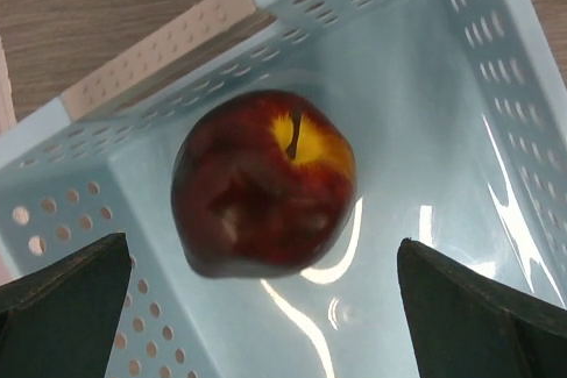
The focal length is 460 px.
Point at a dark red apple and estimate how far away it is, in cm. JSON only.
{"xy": [264, 185], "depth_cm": 16.7}
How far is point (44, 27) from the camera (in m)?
0.253
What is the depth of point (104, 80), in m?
0.157
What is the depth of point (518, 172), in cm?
19.8
